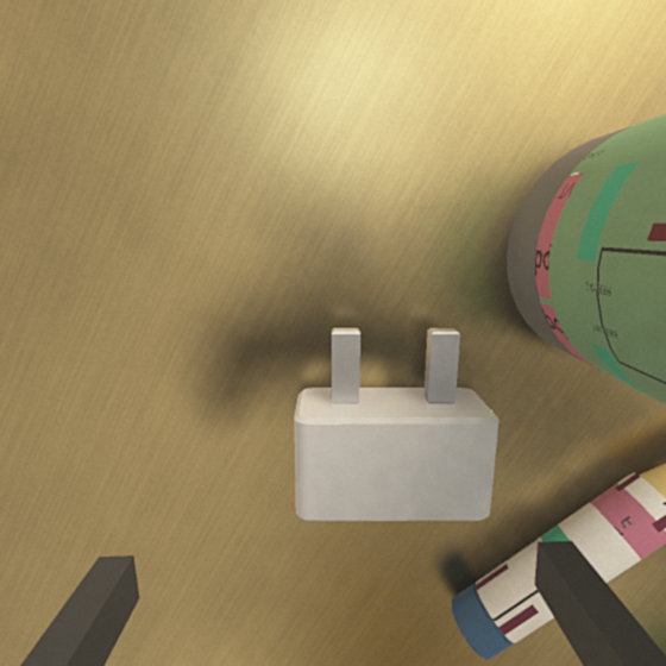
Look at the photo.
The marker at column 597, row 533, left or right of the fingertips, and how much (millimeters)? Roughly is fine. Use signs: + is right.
+65

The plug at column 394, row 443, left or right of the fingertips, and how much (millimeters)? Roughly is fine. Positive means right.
+13

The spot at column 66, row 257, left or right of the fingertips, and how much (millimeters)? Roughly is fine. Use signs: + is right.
-63

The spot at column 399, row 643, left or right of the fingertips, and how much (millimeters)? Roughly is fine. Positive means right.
+19

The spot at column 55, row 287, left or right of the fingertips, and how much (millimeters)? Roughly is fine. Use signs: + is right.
-67

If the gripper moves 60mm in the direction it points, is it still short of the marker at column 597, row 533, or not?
No

